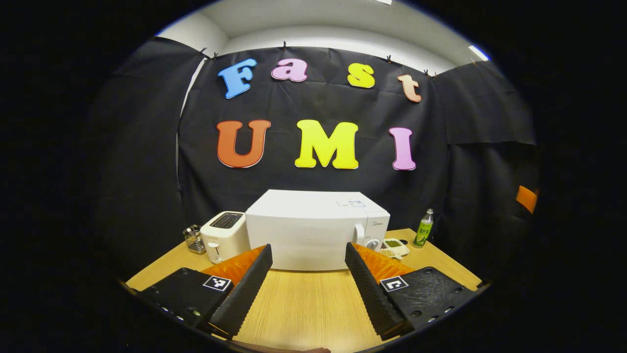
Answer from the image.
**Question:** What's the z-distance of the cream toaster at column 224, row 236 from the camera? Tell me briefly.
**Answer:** Along the camera's viewing axis, the cream toaster at column 224, row 236 is 36 centimeters out.

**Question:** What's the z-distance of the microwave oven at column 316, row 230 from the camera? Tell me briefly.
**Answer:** Along the camera's viewing axis, the microwave oven at column 316, row 230 is 39 centimeters out.

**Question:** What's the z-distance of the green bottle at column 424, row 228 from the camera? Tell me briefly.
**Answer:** Along the camera's viewing axis, the green bottle at column 424, row 228 is 51 centimeters out.

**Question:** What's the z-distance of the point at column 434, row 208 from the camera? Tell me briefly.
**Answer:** Along the camera's viewing axis, the point at column 434, row 208 is 87 centimeters out.

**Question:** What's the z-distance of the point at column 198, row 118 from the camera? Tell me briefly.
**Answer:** Along the camera's viewing axis, the point at column 198, row 118 is 70 centimeters out.

